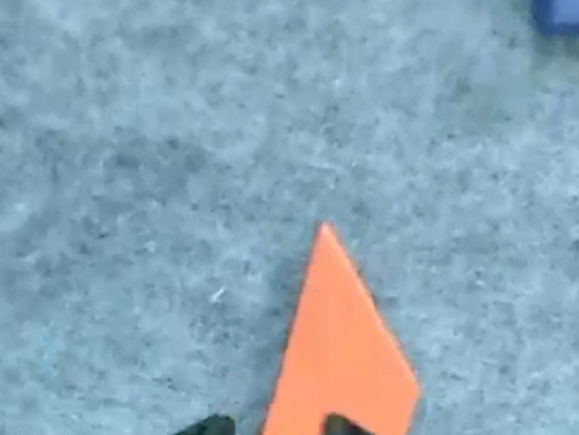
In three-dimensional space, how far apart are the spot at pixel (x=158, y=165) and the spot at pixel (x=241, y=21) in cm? 2.9 cm or so.
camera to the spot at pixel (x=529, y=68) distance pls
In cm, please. It's 14.4 cm away.
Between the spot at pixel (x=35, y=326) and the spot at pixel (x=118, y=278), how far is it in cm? About 1.8 cm apart.
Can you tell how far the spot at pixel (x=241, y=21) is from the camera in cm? Estimated at 14.1 cm.
